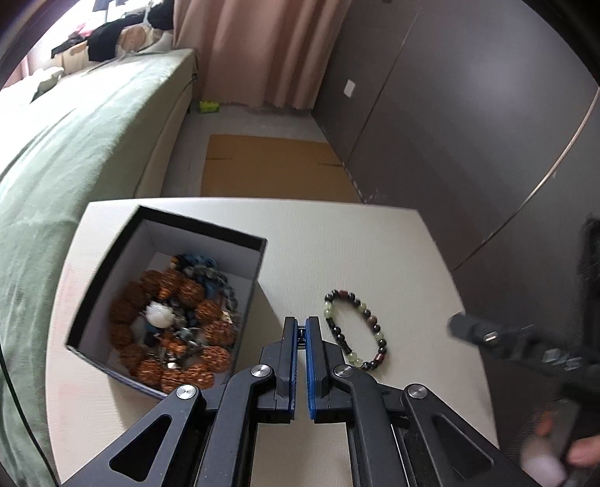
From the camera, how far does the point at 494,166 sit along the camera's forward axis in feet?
1.421

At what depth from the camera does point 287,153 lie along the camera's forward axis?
1125 mm

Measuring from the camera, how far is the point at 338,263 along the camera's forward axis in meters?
0.232

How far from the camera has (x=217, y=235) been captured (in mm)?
158

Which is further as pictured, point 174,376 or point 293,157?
point 293,157

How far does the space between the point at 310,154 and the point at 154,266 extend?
1117 millimetres

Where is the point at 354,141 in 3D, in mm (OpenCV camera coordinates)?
(260, -494, 1056)

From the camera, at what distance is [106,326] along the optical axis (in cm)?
12.0

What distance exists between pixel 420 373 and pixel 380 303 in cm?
8.1

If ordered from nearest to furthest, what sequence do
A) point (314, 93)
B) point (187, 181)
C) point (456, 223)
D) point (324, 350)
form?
1. point (324, 350)
2. point (456, 223)
3. point (187, 181)
4. point (314, 93)

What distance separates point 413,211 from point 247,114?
1347 millimetres

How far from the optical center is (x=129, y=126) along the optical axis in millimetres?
345

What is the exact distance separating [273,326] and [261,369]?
0.105m

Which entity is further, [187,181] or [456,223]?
[187,181]

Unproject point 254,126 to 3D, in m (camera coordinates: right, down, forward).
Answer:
(-0.255, -0.674, 1.241)

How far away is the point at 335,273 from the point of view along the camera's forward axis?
0.225 meters

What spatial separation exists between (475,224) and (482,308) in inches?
8.77

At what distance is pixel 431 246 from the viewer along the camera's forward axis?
0.284 m

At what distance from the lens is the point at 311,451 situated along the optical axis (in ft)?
0.407

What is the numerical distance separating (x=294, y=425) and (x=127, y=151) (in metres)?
0.505

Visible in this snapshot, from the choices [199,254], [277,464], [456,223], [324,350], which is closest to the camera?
[324,350]

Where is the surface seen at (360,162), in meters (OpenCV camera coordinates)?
(0.273, -0.371, 1.030)

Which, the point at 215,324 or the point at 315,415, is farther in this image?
the point at 215,324
